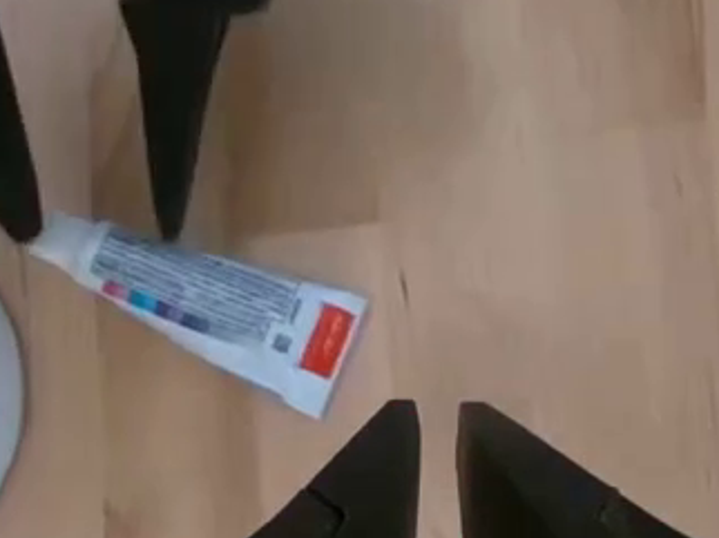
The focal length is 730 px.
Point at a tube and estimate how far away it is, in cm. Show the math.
Position in the image: (269, 324)
Edge pixels: (43, 235), (342, 359)
Size in the image = sqrt((342 - 43)^2 + (359 - 235)^2) = 324 px
Actual size: about 9.4 cm
Depth = focal length * actual size / size in the image = 730 * 9.4 / 324 = 21.2 cm
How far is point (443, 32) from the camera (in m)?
0.214
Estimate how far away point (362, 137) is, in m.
0.216
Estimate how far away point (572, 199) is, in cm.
20.3
